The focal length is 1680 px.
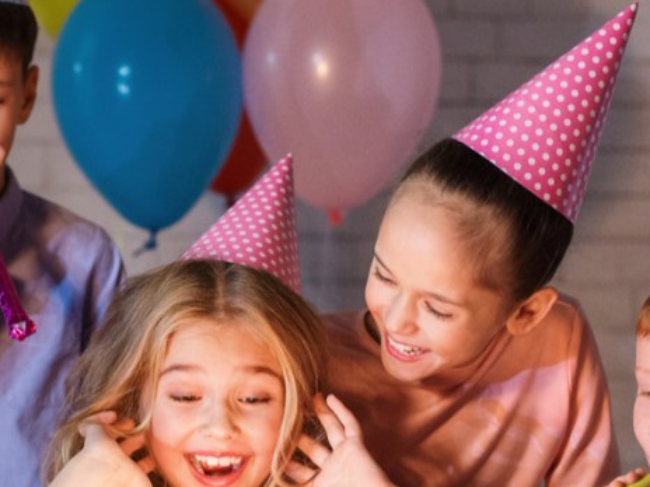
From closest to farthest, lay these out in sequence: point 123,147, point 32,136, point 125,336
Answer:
point 125,336
point 123,147
point 32,136

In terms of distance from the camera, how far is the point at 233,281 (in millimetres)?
2111

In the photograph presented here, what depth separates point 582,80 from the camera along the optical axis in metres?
2.13

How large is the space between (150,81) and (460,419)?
0.93 metres

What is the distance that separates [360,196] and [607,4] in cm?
109

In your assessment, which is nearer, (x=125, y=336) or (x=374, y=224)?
(x=125, y=336)

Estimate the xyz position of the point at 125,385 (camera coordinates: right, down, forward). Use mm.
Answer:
(-248, 177, 2076)

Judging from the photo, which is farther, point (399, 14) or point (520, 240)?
point (399, 14)

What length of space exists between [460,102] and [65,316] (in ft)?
5.11

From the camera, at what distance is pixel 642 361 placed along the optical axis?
7.05 feet

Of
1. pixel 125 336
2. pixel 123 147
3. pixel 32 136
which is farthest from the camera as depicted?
pixel 32 136

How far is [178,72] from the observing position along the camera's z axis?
2927 millimetres

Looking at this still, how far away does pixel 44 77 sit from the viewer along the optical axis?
12.6ft

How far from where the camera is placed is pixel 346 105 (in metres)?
3.01

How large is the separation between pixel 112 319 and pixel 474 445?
1.74ft

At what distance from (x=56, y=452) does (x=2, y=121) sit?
596 mm

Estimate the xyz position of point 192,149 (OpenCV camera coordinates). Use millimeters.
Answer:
(-235, -168, 2979)

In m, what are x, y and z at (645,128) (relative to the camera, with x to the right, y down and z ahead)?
(0.74, -0.27, 3.99)

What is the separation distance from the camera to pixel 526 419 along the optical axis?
2324 mm

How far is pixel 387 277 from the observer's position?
2207mm

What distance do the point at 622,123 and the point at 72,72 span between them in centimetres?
153

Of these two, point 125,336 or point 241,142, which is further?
point 241,142

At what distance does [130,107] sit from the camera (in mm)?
2925
